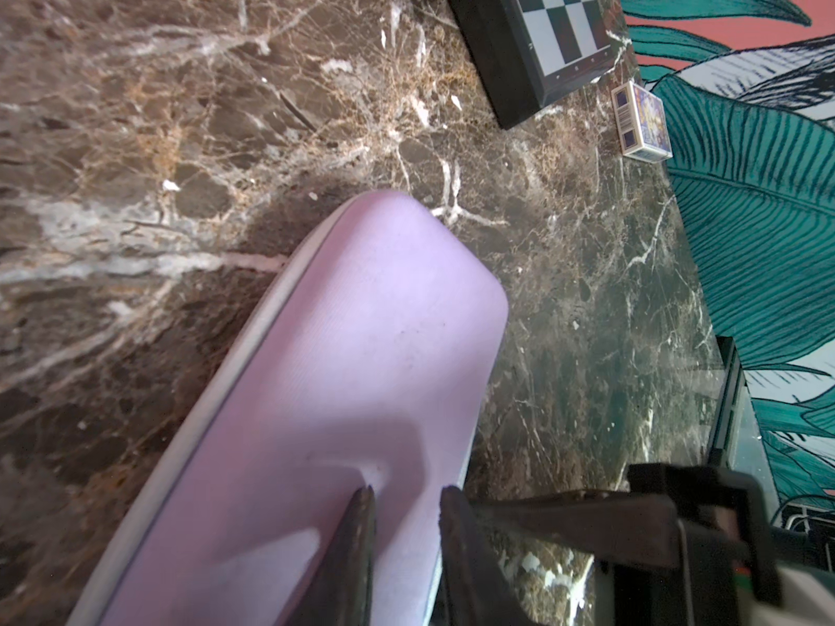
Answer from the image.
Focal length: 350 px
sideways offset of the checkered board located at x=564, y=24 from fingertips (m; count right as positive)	0.107
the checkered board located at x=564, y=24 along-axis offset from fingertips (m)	0.219
